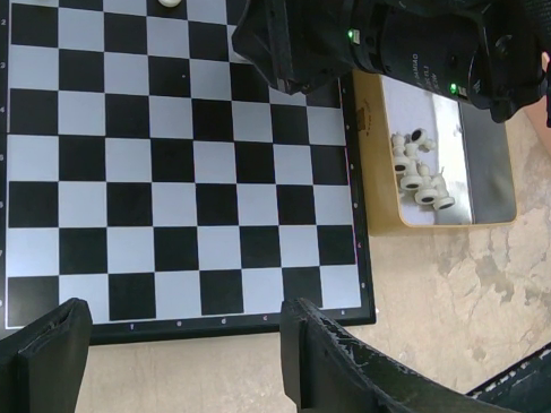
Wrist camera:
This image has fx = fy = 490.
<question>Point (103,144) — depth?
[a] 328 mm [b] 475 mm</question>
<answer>a</answer>
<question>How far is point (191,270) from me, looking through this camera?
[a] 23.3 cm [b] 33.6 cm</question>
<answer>b</answer>
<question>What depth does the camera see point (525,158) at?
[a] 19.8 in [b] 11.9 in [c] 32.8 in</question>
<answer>a</answer>
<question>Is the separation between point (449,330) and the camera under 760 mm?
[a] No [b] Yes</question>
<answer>b</answer>
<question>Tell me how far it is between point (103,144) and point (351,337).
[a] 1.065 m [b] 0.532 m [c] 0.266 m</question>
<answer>c</answer>
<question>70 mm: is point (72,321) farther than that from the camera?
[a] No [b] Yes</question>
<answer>b</answer>
